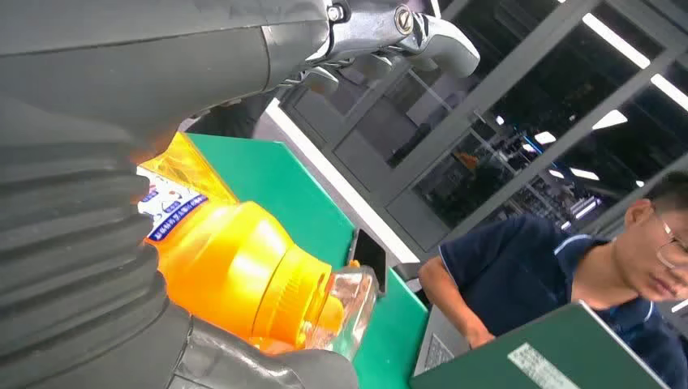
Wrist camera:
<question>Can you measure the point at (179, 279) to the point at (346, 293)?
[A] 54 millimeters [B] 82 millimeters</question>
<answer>B</answer>
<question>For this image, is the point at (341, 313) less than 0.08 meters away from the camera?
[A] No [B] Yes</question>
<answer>A</answer>
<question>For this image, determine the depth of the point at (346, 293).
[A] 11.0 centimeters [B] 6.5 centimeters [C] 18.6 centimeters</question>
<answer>C</answer>
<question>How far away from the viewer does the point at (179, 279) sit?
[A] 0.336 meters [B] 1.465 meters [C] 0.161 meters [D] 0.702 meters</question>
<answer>C</answer>
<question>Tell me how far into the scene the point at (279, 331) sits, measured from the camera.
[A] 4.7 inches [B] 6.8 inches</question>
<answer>B</answer>
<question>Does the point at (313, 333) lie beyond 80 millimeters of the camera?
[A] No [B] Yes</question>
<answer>B</answer>
